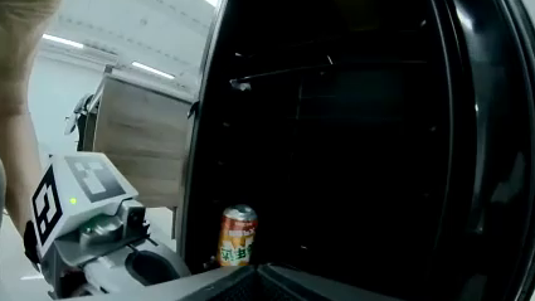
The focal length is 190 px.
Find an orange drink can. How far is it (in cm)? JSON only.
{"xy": [237, 236], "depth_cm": 31.9}
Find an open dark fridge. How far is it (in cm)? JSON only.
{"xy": [361, 103], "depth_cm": 43.1}
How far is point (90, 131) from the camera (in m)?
1.104
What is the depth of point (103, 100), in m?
0.636
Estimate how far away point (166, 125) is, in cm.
90.9
